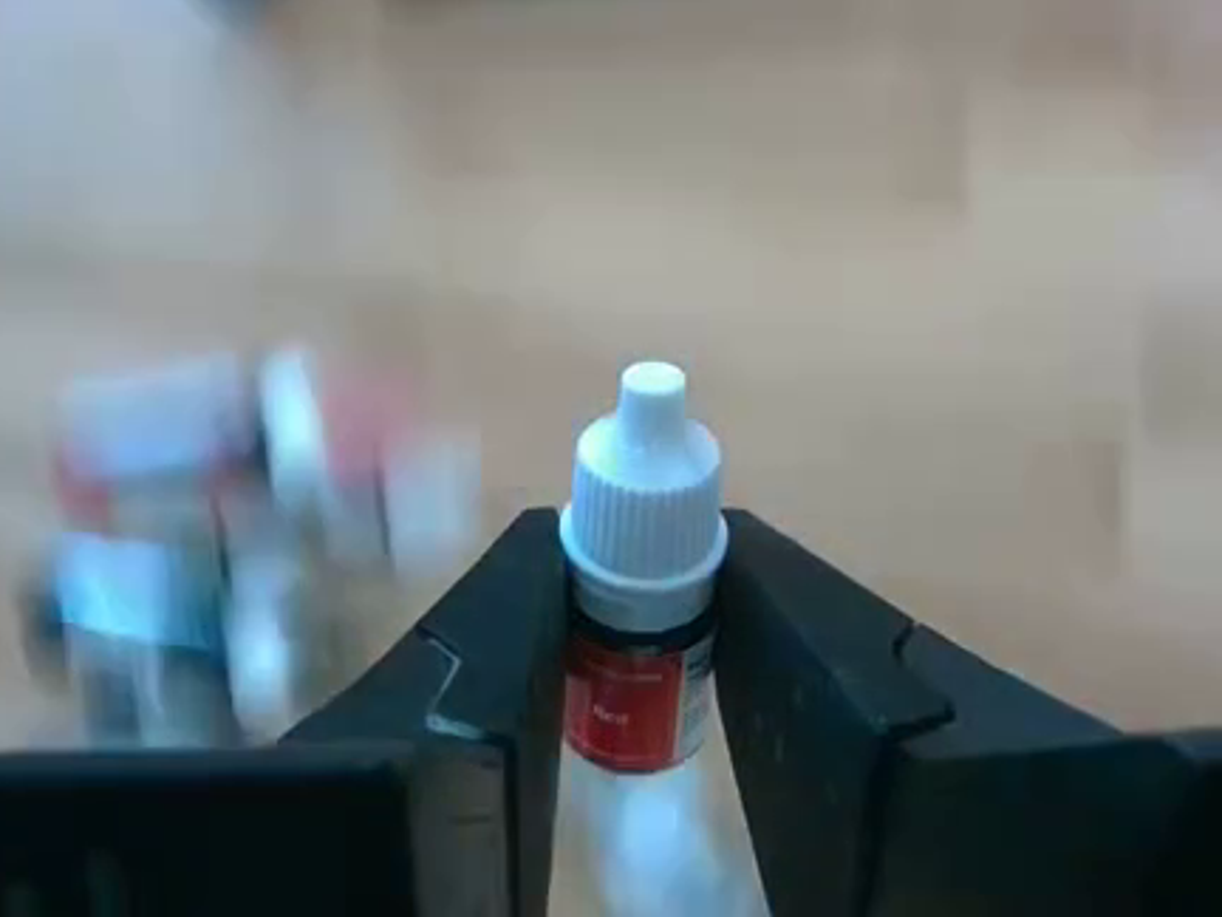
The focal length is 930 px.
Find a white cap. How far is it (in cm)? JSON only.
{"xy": [643, 530], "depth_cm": 8.9}
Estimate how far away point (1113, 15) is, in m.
0.222
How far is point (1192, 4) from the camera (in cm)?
21.6
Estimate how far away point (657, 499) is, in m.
0.088
